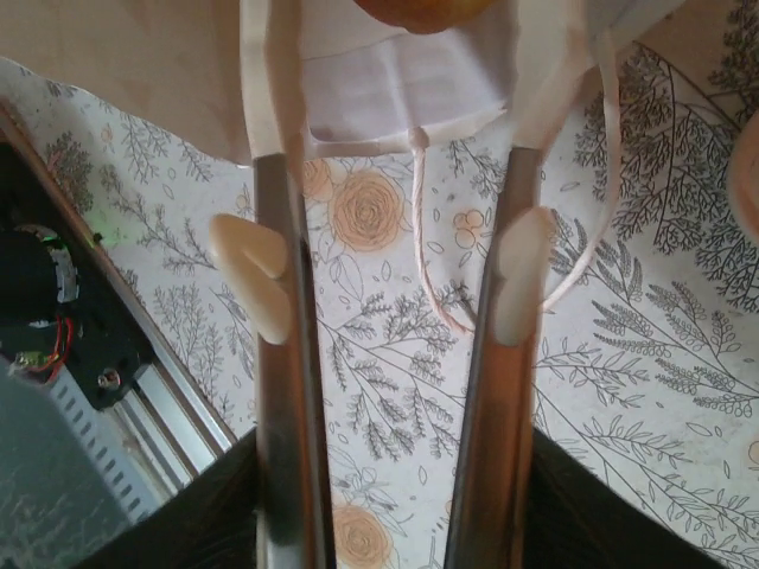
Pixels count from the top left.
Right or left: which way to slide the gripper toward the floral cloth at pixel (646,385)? right
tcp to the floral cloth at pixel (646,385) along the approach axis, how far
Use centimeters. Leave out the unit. 7.8
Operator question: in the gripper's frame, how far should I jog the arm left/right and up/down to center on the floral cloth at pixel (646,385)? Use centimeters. 10.6 to the right, 4.7 down
